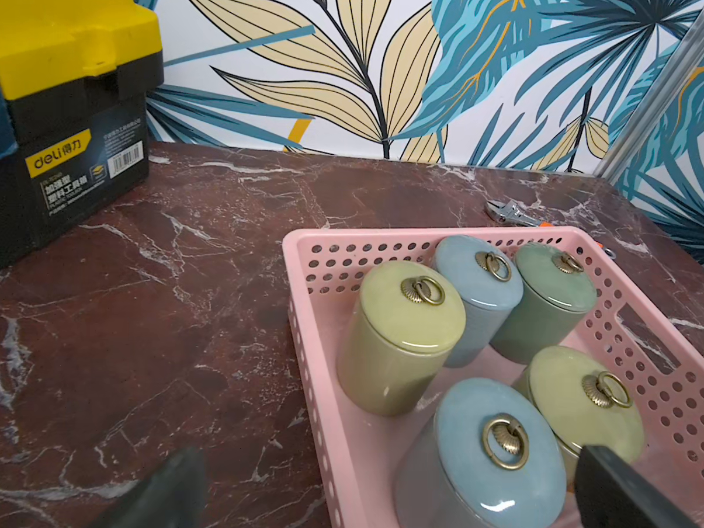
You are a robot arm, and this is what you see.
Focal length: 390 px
What sign is the light blue tea canister @ x=481, y=472's horizontal offset from centre if rightward counts as positive, positive or negative? Answer in JSON.

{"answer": "positive"}

If y coordinates were measured upward from the bottom edge of the photo, which of the yellow-green canister @ x=407, y=319 or the light blue tea canister @ x=481, y=472 would have the larger y? Answer in JSON.

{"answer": "the yellow-green canister"}

From the camera's perspective, should a hand pushing the light blue tea canister @ x=481, y=472 sideways toward the gripper start on its left or right side? Answer in JSON.

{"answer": "right"}

If you index the photo as a matrix with rows counted from the top, does the light blue tea canister @ x=481, y=472 sit in an earlier row than the yellow-green canister @ x=407, y=319? Answer in JSON.

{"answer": "no"}

